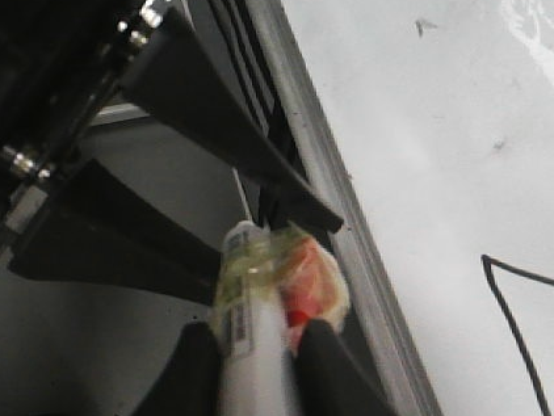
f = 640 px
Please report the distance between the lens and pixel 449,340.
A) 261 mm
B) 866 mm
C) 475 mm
A)

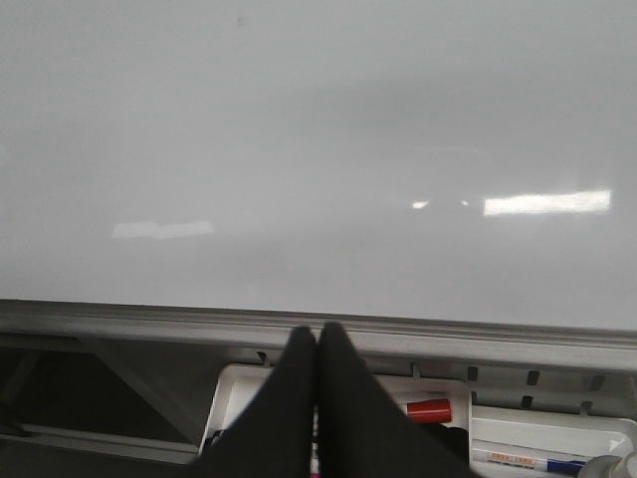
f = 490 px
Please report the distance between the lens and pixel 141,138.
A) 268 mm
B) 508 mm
A)

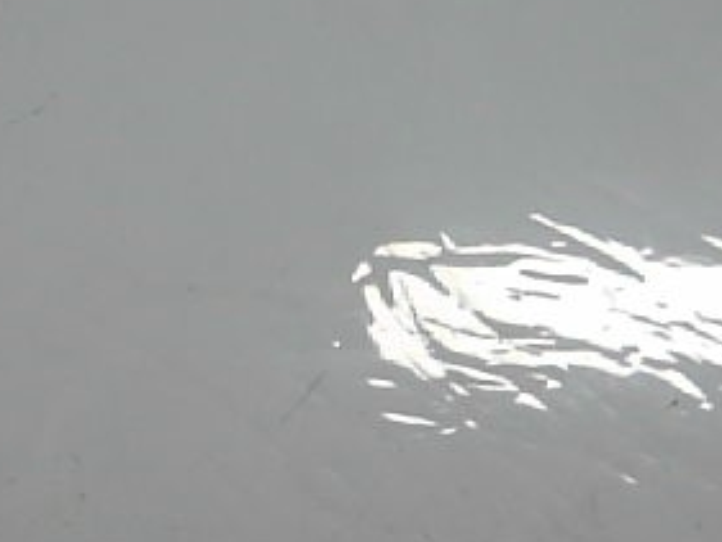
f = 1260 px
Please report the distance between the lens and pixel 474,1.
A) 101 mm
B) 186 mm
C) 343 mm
C)

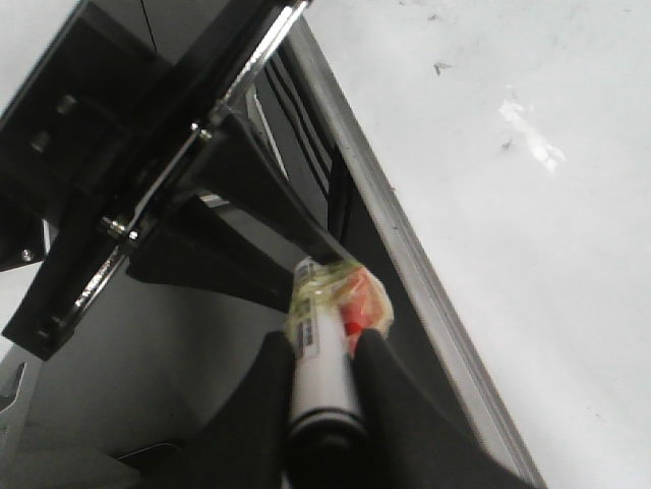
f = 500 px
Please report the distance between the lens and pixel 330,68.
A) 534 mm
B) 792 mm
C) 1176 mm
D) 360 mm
D)

